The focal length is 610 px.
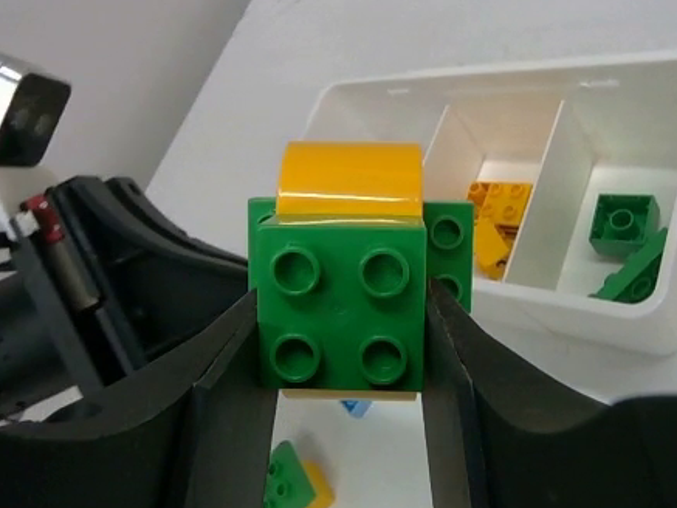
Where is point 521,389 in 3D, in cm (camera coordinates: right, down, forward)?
(2.4, 1.8, 8.1)

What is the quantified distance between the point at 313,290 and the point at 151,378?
0.038 meters

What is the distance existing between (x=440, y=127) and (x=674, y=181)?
149mm

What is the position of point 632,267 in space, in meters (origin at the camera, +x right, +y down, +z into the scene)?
(0.156, 0.007, 0.316)

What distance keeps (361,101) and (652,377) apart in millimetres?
275

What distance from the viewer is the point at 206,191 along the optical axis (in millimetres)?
690

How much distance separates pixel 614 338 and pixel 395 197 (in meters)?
0.239

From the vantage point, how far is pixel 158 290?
24.2 centimetres

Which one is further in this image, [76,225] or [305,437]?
[305,437]

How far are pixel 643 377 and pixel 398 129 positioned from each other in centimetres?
25.1

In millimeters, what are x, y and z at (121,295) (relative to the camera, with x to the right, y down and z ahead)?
(-81, 15, 236)

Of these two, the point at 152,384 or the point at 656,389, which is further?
the point at 656,389

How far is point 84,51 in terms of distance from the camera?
2.553 feet

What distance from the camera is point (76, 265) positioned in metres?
0.231

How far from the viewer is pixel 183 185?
2.389 feet

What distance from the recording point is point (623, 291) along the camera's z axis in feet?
1.043

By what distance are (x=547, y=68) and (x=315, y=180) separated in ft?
0.839

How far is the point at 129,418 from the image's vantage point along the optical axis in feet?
0.241

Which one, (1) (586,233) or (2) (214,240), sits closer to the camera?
(1) (586,233)

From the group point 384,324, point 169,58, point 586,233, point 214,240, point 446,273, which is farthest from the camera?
point 169,58

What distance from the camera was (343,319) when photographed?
120 mm

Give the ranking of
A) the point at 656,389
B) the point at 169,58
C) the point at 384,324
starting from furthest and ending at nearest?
1. the point at 169,58
2. the point at 656,389
3. the point at 384,324

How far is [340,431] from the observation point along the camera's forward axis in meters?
0.436
